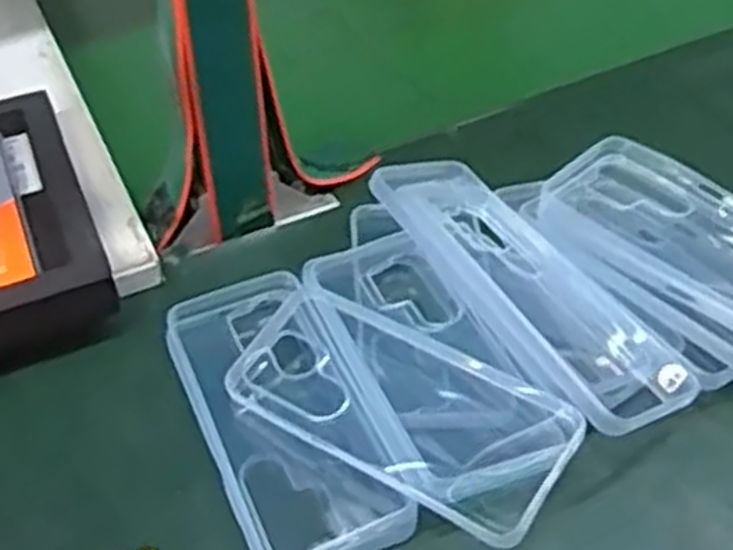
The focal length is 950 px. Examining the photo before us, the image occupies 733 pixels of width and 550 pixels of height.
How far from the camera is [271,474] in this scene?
0.485 m

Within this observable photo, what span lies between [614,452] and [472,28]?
717 mm

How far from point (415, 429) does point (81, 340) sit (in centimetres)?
20.3

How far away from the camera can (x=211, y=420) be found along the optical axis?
1.644 feet

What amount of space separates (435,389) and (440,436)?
0.025m

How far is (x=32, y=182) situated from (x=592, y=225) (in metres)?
0.362

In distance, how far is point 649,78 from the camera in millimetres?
730

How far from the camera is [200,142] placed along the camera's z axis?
569 mm

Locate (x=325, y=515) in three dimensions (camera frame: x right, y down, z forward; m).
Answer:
(-0.021, 0.119, 0.472)

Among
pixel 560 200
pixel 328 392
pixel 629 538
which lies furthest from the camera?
pixel 560 200

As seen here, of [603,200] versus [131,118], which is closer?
[603,200]

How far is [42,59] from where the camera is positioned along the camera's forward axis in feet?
2.476

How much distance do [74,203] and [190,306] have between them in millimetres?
112

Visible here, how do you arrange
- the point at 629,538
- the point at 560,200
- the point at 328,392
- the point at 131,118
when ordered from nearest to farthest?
the point at 629,538 < the point at 328,392 < the point at 560,200 < the point at 131,118

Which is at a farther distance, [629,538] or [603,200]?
[603,200]

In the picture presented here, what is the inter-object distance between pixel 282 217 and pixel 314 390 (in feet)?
0.508

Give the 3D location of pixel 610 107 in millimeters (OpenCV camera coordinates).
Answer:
(174, -121, 699)

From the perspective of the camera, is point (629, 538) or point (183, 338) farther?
point (183, 338)

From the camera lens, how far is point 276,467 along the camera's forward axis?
1.604 feet

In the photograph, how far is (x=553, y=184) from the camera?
603 mm

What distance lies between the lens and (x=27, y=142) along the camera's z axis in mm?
646

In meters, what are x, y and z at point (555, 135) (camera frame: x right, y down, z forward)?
(0.133, -0.099, 0.687)

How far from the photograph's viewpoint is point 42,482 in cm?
47.4
